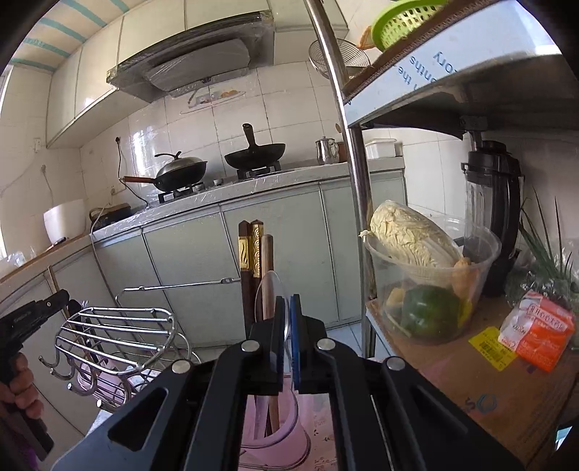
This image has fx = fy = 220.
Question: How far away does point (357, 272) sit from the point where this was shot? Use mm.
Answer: It's 958 millimeters away.

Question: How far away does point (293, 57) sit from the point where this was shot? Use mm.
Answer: It's 1037 millimeters away.

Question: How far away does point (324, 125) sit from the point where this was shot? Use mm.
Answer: It's 1260 millimeters away.

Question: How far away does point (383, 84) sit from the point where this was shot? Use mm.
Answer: It's 191 millimeters away.

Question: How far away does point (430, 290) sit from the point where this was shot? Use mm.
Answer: It's 294 millimeters away.

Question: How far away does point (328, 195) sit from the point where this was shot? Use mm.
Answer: It's 845 millimeters away.

